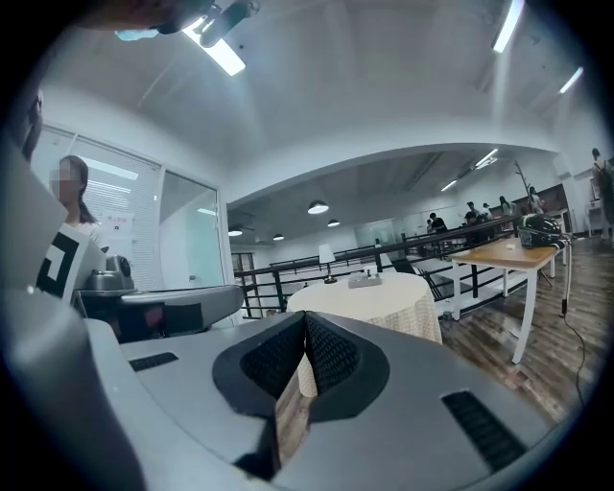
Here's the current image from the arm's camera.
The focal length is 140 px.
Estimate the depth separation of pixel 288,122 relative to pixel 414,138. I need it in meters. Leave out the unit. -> 0.57
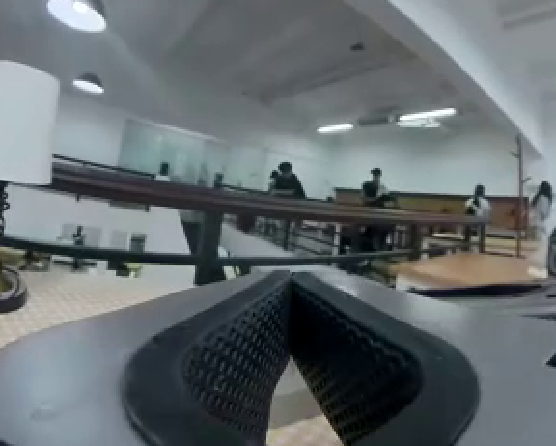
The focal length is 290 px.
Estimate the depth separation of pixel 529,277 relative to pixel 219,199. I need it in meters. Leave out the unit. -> 0.15
